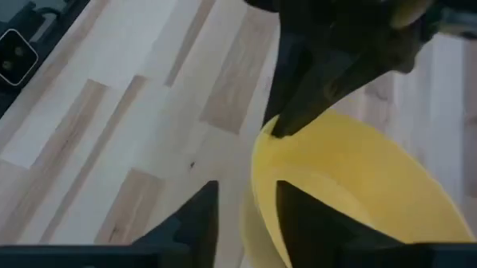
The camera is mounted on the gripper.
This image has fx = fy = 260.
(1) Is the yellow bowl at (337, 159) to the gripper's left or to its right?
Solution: right
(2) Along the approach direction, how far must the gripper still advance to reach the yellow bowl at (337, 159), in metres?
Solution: 0.065 m
